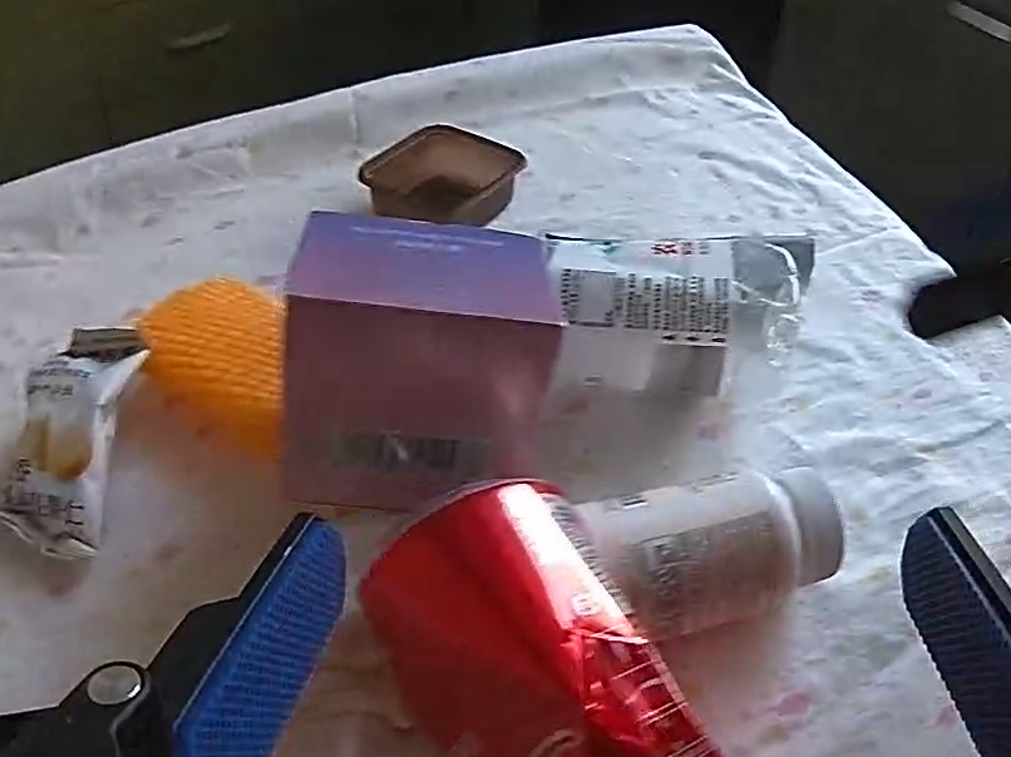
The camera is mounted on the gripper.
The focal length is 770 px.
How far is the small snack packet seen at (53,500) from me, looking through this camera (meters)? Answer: It's about 0.220 meters away.
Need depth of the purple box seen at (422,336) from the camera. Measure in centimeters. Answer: 20.1 centimeters, roughly.
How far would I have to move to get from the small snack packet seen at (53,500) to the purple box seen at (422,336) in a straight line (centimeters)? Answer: The distance is about 16.4 centimeters.
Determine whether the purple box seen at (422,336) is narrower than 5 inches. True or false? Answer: True
